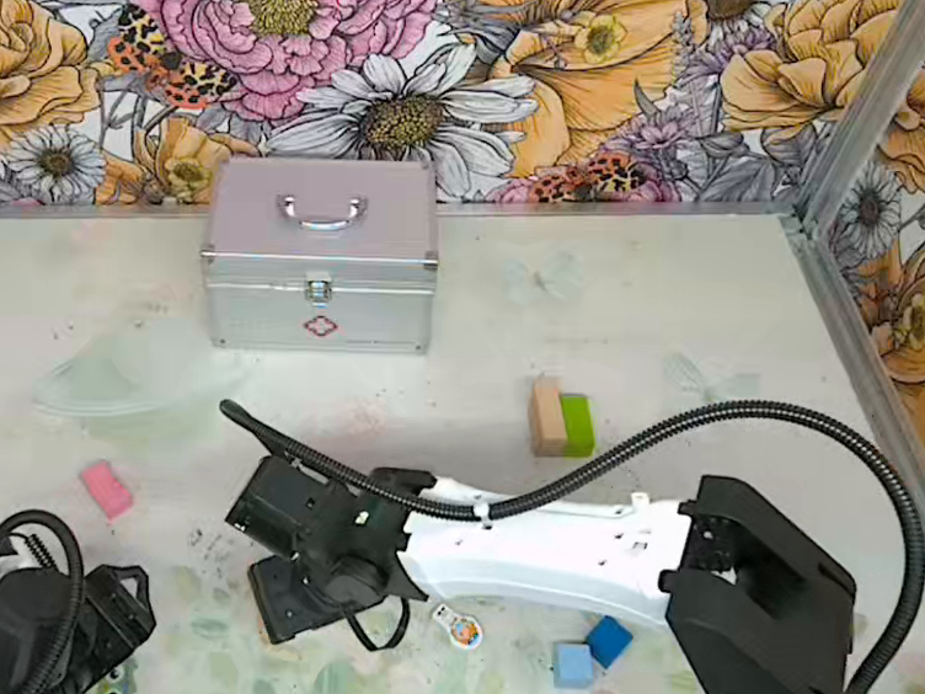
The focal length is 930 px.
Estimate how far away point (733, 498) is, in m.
0.511
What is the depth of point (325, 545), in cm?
66.4
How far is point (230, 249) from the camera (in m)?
0.985
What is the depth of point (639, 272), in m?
1.189
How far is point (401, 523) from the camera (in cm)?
60.5
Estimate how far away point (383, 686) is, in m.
0.860
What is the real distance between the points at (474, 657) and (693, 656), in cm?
41.2
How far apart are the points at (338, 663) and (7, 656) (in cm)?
37.0
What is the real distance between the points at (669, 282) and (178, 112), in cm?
65.3
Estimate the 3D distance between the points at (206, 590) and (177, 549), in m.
0.052
